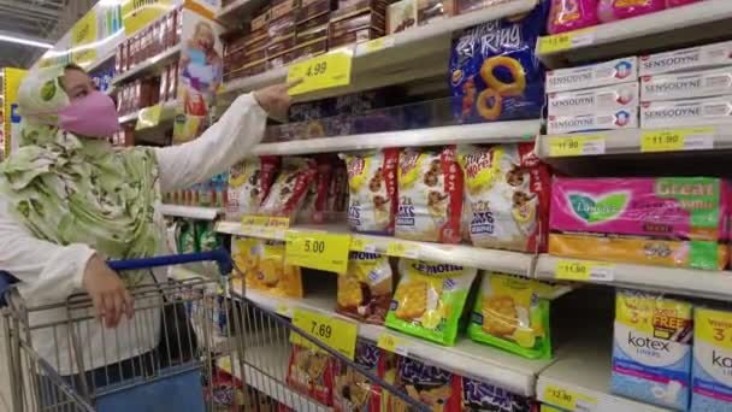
depth to the snack bag located at (506, 196)	127 cm
the plastic packaging located at (429, 195) vs the sensodyne toothpaste box located at (592, 75) bigger	the plastic packaging
camera range to the sensodyne toothpaste box located at (592, 75)	114 cm
width across the plastic packaging located at (429, 195)	16 cm
